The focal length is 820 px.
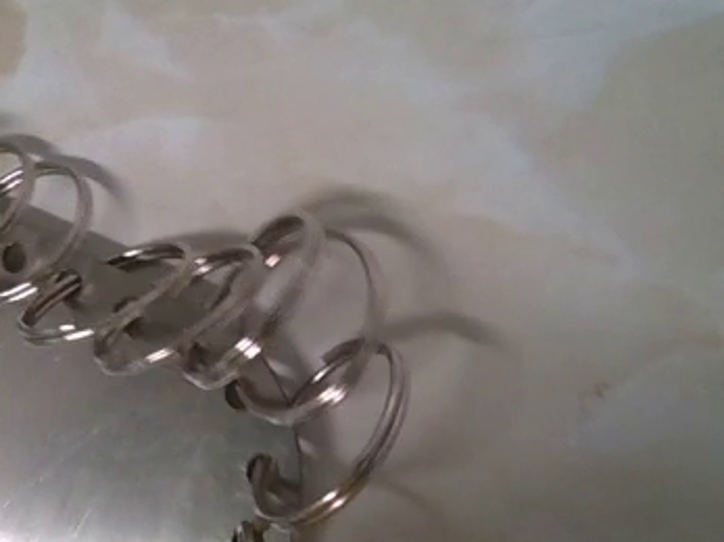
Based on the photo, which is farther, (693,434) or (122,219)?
(122,219)

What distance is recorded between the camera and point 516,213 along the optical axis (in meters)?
0.095

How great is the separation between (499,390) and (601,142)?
1.13 inches

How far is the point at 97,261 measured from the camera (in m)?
0.107

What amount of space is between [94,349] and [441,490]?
4.7 cm

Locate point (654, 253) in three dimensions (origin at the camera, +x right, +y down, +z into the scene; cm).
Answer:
(3.0, -0.2, 9.1)

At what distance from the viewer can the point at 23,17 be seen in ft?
0.389

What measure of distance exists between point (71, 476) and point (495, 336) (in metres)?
0.056

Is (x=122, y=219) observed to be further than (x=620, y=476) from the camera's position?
Yes

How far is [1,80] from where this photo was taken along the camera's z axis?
0.117m

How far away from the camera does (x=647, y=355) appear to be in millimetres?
89

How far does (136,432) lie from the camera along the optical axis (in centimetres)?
10.0

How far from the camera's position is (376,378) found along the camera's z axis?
0.095 meters

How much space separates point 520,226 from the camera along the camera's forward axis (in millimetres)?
95

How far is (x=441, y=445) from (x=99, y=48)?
71 millimetres

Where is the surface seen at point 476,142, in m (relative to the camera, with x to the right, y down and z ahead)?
(0.013, -0.014, 0.098)

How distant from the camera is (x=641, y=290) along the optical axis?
3.55 inches

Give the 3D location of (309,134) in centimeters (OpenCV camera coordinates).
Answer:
(-0.7, -1.7, 10.3)

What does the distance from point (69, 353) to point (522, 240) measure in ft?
0.192
